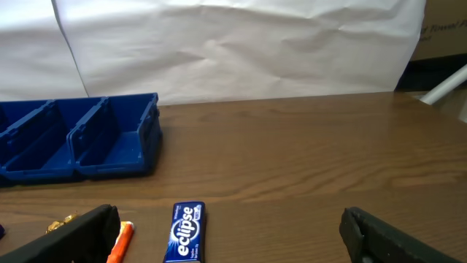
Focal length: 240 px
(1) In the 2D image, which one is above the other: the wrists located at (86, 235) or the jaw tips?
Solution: The jaw tips.
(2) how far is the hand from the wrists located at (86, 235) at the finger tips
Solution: About 2.1 in.
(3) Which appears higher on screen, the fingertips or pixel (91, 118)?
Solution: Pixel (91, 118).
